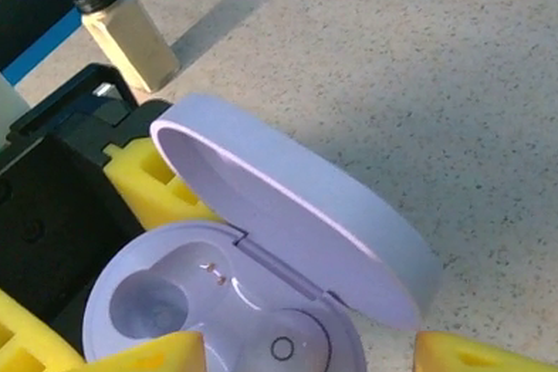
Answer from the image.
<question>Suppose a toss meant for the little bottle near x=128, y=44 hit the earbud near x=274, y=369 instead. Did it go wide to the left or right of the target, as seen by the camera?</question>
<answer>Right</answer>
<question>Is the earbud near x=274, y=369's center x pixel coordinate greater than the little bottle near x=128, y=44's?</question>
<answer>Yes</answer>
